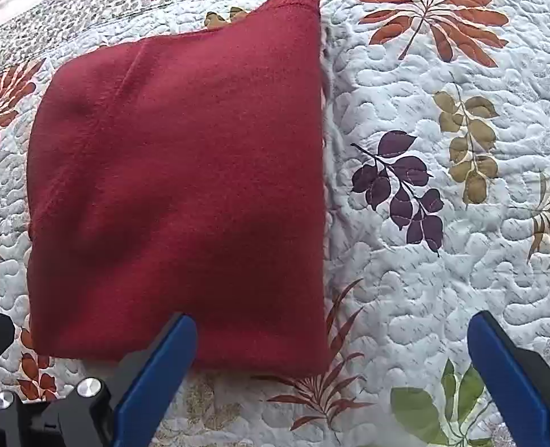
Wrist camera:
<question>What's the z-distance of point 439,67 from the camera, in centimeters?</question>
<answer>25.1 cm.</answer>
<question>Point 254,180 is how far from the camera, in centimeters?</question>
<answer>Approximately 21.2 cm.</answer>
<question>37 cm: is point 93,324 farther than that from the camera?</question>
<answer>No</answer>
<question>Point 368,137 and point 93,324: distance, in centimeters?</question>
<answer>24.5 cm</answer>
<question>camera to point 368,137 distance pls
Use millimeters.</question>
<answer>246 mm.</answer>
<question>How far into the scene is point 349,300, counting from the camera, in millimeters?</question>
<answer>Roughly 230 mm from the viewpoint.</answer>
